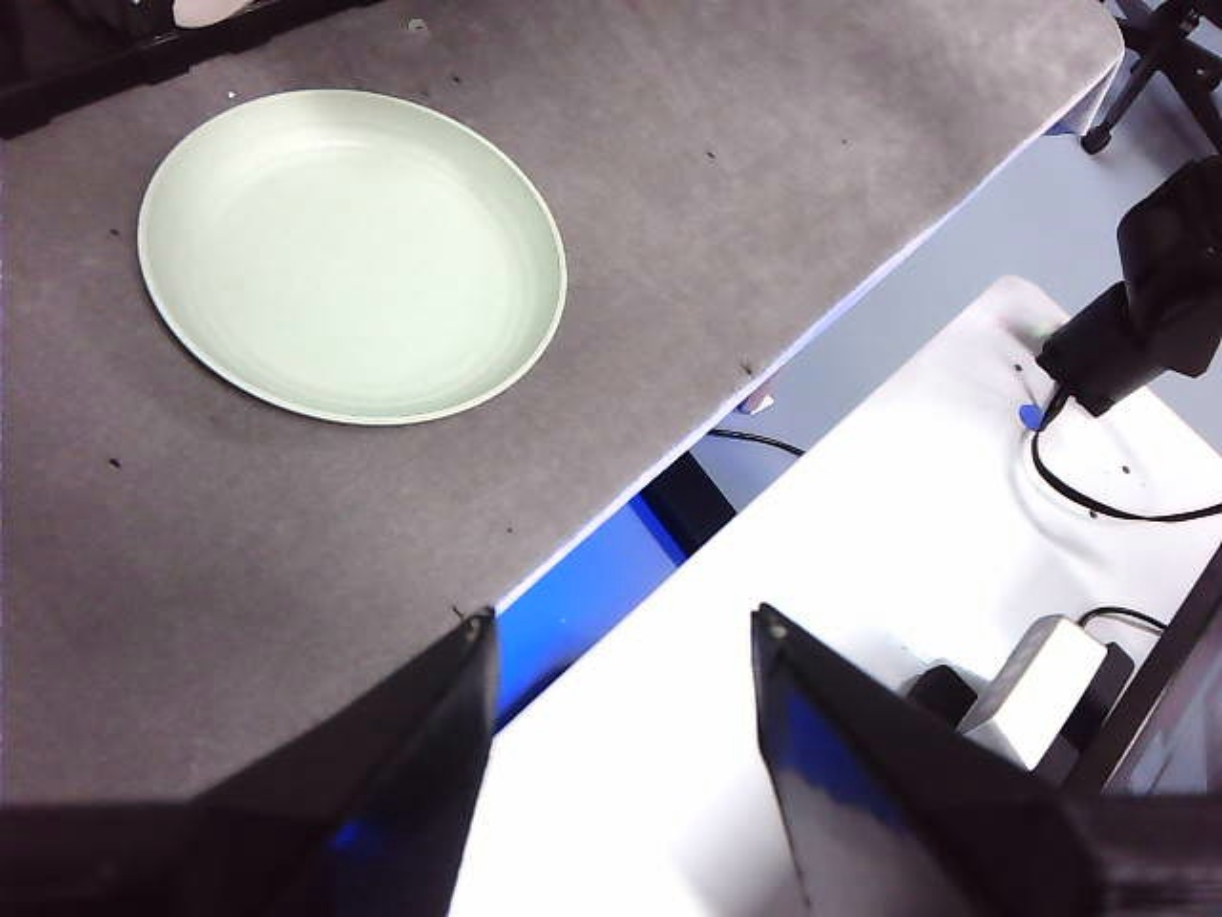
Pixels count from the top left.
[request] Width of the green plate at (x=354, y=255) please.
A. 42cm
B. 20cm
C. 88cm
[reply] B. 20cm
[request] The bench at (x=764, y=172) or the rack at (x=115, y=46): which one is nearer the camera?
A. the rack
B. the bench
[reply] A. the rack
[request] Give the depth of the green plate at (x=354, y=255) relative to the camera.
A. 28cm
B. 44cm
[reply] B. 44cm
